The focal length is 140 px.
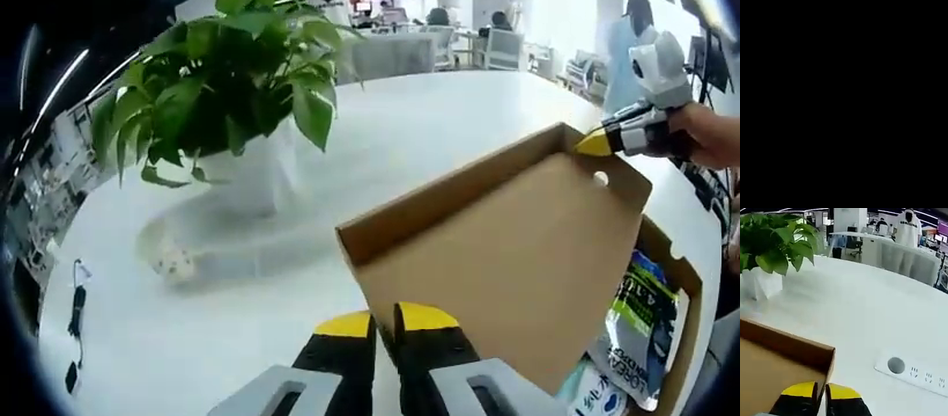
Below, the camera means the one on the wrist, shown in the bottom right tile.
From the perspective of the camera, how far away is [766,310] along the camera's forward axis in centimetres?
36.7

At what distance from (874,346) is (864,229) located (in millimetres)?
4698

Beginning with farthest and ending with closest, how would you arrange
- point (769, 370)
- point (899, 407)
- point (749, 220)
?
point (749, 220)
point (899, 407)
point (769, 370)

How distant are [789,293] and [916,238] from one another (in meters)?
2.321

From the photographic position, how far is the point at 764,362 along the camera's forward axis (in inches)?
5.36

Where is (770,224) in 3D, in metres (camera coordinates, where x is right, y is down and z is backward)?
(-0.187, -0.246, -0.275)

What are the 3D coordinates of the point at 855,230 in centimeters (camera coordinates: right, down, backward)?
(51.4, -288.2, -421.1)

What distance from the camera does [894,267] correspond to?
0.806 meters

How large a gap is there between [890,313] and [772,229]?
410mm

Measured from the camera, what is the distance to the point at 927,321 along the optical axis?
0.393m

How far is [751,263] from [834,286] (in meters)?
0.307

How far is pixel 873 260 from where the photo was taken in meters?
2.628

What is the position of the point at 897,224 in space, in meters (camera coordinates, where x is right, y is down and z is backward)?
(0.984, -1.492, -1.873)

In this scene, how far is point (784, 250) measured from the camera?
1.105ft

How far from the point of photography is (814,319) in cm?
35.3

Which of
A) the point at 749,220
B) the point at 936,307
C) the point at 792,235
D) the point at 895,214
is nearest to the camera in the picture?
the point at 749,220

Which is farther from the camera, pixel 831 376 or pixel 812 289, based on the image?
pixel 812 289

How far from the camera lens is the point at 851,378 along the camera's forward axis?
23.2 centimetres

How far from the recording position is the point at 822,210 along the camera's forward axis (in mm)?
4652

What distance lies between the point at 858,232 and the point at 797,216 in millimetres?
4793

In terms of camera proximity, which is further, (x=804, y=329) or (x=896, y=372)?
(x=804, y=329)

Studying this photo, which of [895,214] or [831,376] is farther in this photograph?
[895,214]
